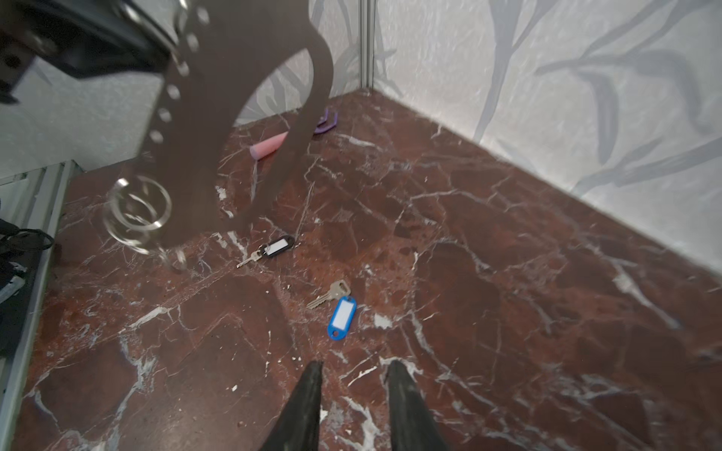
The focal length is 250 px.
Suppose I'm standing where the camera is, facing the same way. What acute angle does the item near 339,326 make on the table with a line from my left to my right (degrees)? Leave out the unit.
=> 69
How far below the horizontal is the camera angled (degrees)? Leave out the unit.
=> 46
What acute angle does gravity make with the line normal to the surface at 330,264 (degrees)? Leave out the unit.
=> 0
